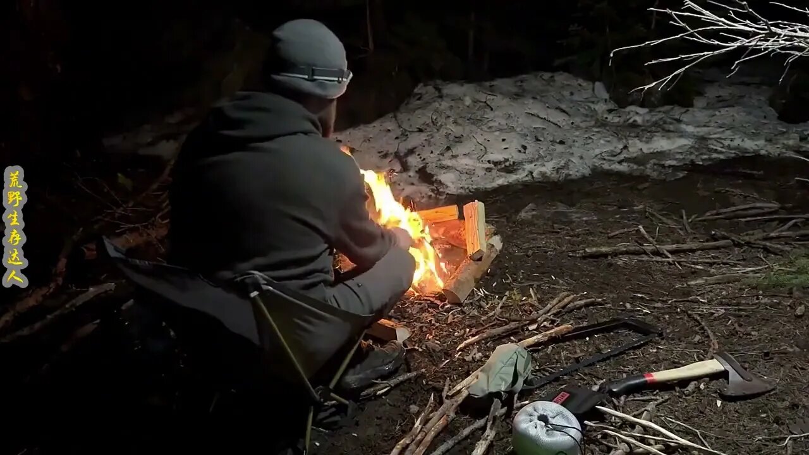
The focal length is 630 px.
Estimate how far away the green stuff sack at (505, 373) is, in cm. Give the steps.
Endpoints: (514, 343), (481, 397)
Physical size ≈ 34.7 cm
Apparent size = √((514 − 481)² + (397 − 343)²) = 63 px
Distance from the camera = focal length × physical size ÷ apparent size = 630 × 34.7 ÷ 63 = 347.0 cm
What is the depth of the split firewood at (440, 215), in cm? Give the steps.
Endpoints: (420, 216), (458, 210)
Physical size ≈ 32.2 cm
Apparent size = √((458 − 420)² + (216 − 210)²) = 38 px
Distance from the camera = focal length × physical size ÷ apparent size = 630 × 32.2 ÷ 38 = 533.8 cm
